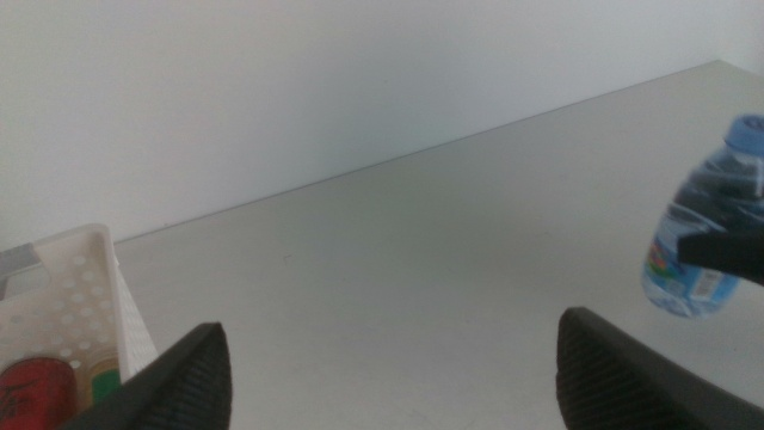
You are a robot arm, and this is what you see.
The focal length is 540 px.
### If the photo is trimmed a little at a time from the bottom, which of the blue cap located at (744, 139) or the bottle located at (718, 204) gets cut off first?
the bottle

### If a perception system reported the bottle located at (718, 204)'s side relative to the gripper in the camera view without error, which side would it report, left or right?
right

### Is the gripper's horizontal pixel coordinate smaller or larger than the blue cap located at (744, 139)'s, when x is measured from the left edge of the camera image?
smaller

